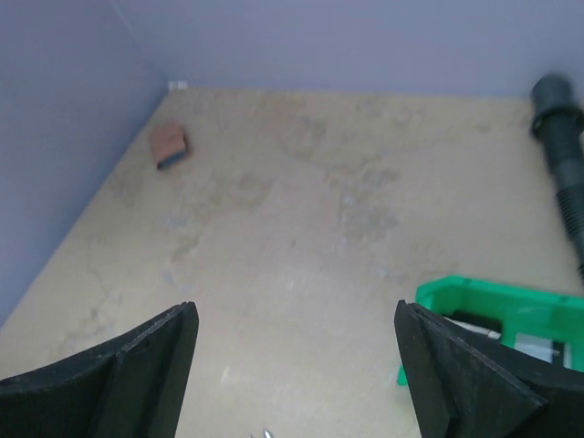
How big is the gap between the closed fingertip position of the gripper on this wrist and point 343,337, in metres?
0.395

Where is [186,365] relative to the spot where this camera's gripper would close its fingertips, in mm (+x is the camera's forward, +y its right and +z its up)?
(-13, -37, -12)

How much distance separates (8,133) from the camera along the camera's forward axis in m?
0.704

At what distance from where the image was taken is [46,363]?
2.122ft

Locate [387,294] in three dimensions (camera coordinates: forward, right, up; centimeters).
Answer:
(53.0, 12.9, -10.1)

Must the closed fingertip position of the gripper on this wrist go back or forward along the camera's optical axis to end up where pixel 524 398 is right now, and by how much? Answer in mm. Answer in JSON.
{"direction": "back", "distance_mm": 82}

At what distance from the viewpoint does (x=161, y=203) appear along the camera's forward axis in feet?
2.522

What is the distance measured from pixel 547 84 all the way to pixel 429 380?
61.1cm

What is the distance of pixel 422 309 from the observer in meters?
0.129

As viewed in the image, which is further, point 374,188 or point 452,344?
point 374,188

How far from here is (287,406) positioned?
19.33 inches

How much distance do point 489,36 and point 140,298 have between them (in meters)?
0.669

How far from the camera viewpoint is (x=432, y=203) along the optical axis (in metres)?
0.581

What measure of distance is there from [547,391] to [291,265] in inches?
21.47

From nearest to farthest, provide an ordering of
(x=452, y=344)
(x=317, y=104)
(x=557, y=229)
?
(x=452, y=344) < (x=557, y=229) < (x=317, y=104)

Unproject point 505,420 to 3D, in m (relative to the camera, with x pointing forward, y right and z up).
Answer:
(0.070, 0.039, -0.037)

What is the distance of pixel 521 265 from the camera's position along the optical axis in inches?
19.39

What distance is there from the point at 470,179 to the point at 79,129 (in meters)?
0.744

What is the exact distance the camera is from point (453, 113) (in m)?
0.662

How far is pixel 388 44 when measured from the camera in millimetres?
634

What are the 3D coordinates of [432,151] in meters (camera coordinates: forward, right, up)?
(0.635, 0.228, 0.110)

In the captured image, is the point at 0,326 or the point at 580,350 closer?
the point at 580,350

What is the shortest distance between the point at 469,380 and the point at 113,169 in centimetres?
92.1

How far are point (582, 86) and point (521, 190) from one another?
0.181 m

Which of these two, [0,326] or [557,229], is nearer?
[557,229]

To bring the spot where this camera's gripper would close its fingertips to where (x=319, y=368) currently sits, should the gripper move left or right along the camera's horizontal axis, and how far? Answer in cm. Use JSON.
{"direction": "right", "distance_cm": 3.5}

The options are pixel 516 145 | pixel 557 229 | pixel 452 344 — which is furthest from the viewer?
pixel 516 145
